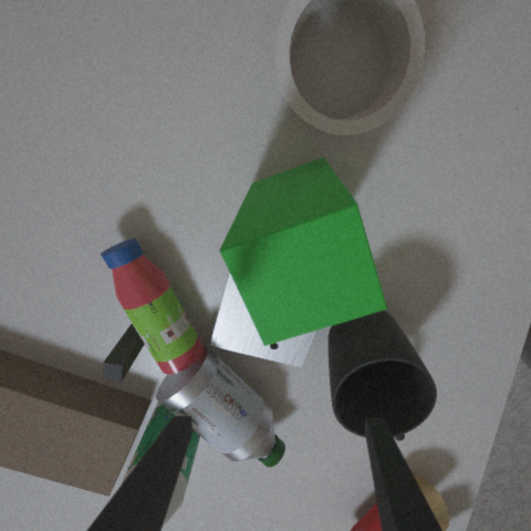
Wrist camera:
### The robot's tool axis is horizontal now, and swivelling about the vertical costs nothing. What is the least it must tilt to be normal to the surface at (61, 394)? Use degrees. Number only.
0

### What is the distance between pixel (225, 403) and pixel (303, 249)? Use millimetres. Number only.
227

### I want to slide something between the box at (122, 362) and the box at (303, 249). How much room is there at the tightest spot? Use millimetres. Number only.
157

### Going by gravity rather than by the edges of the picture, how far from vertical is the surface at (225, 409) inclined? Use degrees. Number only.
51

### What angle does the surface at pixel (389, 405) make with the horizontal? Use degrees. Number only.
87

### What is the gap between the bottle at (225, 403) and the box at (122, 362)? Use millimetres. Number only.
36

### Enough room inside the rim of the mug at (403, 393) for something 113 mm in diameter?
No

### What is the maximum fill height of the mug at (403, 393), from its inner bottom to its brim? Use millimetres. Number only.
83

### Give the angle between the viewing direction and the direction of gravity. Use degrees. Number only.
24

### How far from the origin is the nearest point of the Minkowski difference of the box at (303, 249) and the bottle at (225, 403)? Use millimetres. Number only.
120

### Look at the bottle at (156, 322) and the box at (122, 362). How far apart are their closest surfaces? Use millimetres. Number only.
7

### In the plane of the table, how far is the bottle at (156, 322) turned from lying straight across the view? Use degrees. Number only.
69

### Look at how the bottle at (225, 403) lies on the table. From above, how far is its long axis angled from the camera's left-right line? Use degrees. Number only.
51

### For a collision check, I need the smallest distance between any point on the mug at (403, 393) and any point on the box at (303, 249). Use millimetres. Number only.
88

